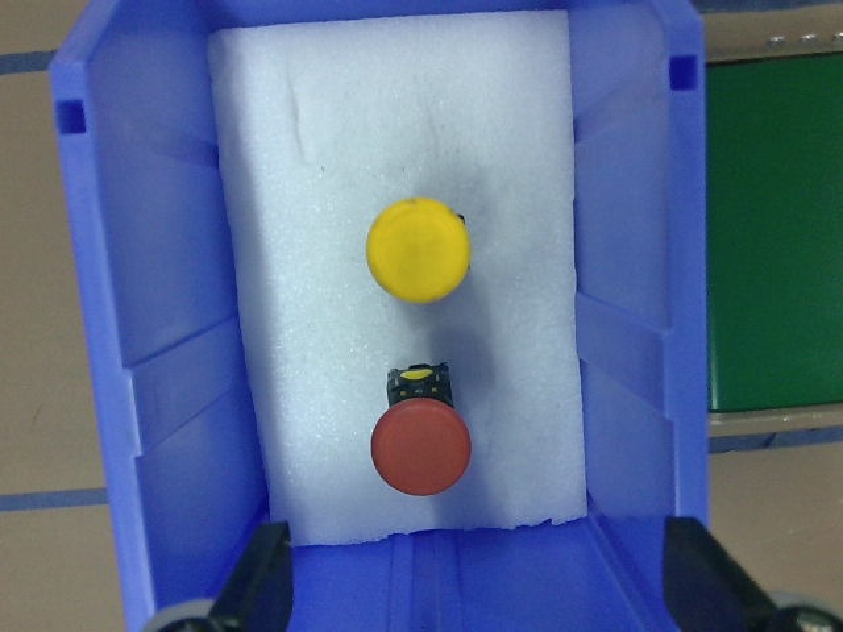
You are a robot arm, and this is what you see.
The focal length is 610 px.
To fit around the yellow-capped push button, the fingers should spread 4 cm.
